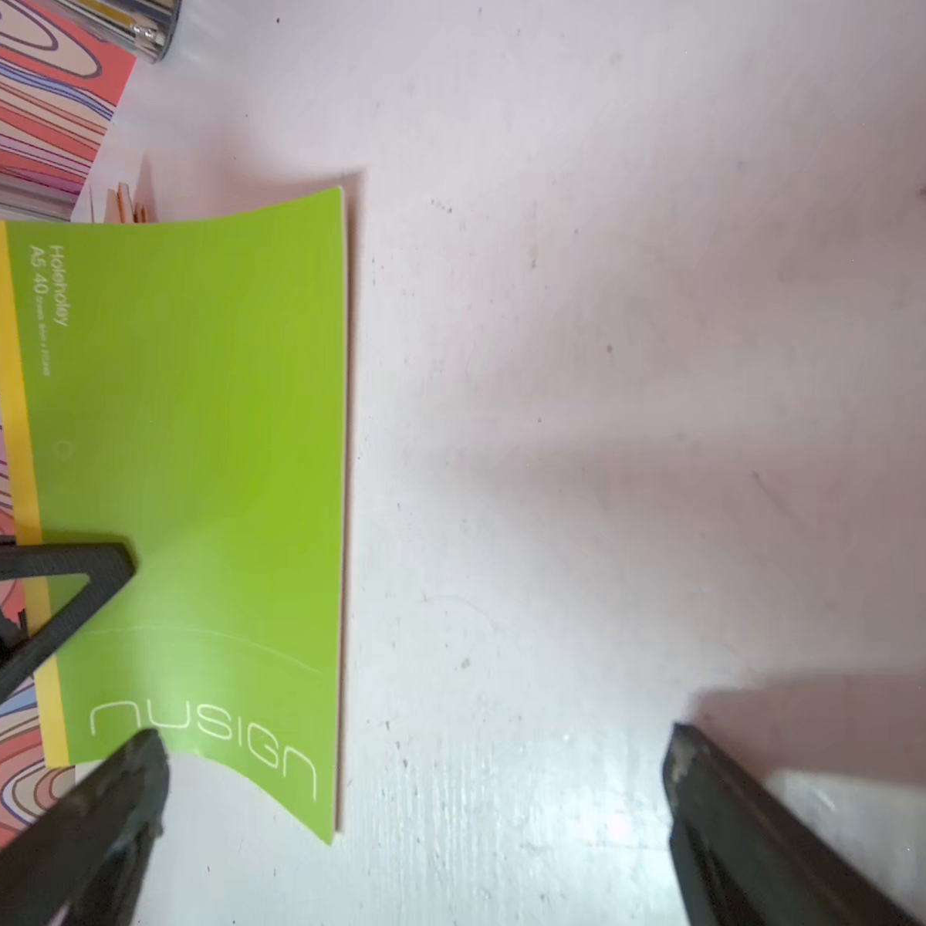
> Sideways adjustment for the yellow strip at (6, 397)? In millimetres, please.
left: 174mm
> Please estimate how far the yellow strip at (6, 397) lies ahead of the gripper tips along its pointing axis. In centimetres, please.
13.8cm
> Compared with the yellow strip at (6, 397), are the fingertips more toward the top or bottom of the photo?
bottom
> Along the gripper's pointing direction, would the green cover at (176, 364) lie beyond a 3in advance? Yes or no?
yes
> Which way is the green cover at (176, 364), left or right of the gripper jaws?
left
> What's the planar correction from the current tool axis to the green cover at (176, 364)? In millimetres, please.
left: 106mm, up: 25mm
